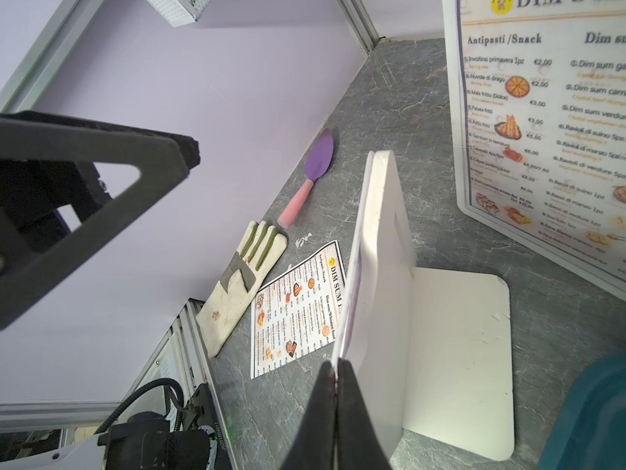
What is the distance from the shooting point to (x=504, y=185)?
0.226 metres

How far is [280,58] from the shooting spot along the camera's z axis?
530mm

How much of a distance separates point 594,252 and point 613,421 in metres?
0.113

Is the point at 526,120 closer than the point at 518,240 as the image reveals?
Yes

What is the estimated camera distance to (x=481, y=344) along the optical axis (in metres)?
0.242

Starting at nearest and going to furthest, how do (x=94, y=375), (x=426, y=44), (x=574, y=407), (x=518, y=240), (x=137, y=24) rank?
(x=574, y=407), (x=518, y=240), (x=137, y=24), (x=426, y=44), (x=94, y=375)

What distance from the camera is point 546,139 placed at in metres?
0.170

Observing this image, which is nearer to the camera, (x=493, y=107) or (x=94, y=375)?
(x=493, y=107)

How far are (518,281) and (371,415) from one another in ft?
0.648

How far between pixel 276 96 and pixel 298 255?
320 millimetres

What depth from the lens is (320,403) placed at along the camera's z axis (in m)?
0.073

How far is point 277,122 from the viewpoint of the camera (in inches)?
22.66

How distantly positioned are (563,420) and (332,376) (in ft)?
0.574

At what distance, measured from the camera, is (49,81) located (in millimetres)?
384

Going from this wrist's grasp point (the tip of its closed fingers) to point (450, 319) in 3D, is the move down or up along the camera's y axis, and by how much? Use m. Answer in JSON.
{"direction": "down", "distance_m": 0.034}

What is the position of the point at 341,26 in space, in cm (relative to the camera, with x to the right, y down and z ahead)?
(6.3, -42.4, 55.9)

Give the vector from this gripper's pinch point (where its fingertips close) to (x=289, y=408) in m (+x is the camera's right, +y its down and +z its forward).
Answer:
(-0.038, 0.171, 0.269)

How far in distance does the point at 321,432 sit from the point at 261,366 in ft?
1.317

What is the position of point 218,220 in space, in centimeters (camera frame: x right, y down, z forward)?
(-20.7, -3.1, 60.2)

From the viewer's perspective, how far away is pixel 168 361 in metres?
0.612

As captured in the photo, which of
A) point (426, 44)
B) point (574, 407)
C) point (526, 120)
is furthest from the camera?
point (426, 44)

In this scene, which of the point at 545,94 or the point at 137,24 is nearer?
the point at 545,94

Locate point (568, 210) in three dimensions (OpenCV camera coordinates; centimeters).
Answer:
(19.9, -1.7, 18.9)

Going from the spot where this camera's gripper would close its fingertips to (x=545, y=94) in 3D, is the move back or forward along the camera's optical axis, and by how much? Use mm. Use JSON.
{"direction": "forward", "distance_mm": 57}

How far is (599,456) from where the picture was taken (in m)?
0.175

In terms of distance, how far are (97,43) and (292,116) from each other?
32.8 cm

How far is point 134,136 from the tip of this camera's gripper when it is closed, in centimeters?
10.9
